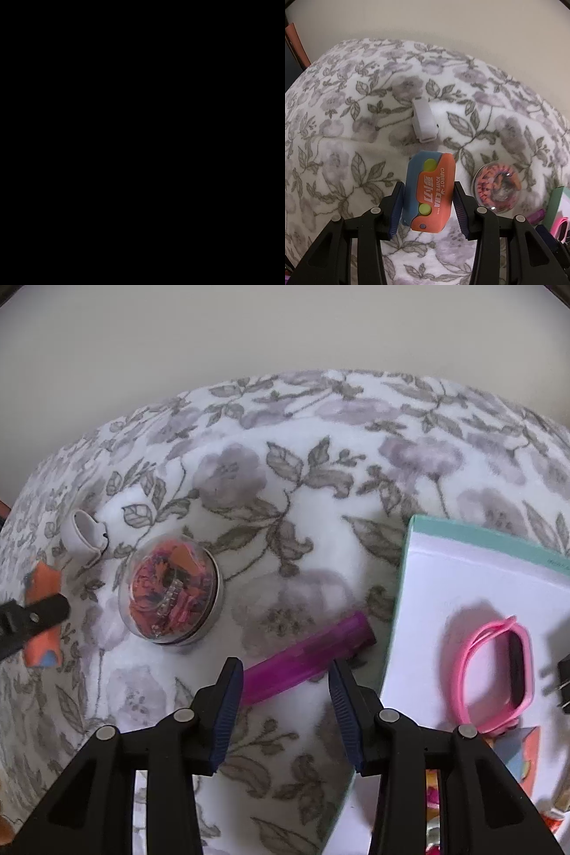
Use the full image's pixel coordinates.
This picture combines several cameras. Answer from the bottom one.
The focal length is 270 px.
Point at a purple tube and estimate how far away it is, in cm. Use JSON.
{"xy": [304, 658], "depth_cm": 13.4}
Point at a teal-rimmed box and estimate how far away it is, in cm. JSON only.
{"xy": [475, 537], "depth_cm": 11.9}
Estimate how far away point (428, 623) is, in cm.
13.1
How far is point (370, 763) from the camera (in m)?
0.064
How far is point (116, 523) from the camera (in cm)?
22.2
